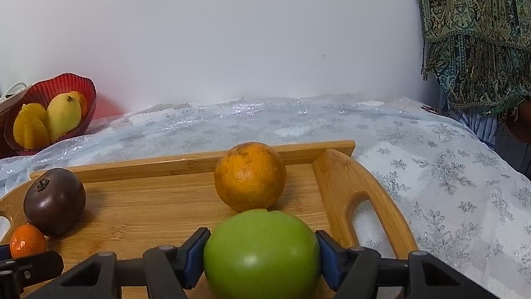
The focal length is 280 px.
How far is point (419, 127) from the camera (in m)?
0.354
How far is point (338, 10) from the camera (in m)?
0.495
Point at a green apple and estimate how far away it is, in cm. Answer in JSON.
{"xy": [260, 256], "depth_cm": 10.2}
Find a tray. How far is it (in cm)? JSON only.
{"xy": [143, 204], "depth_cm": 23.2}
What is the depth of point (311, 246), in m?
0.111
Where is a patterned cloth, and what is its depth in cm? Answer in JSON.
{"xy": [477, 2], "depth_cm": 33.2}
